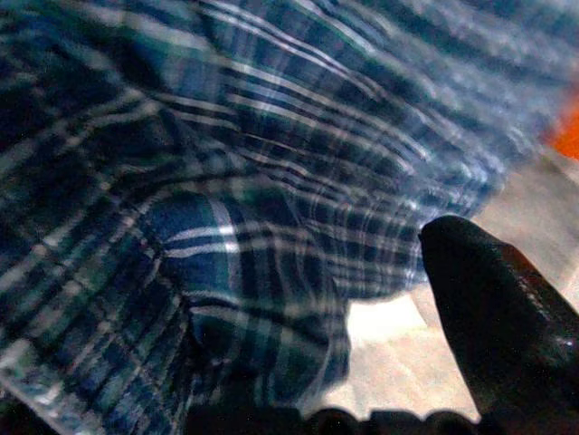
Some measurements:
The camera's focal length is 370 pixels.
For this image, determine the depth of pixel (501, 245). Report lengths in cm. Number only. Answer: 8.2
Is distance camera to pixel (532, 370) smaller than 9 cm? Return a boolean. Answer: true
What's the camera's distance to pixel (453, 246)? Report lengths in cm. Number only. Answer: 8.7
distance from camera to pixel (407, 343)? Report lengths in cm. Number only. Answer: 72.1
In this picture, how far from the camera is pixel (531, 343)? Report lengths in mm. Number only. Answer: 64
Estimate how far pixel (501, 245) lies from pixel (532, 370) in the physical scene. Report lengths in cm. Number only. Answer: 2.8
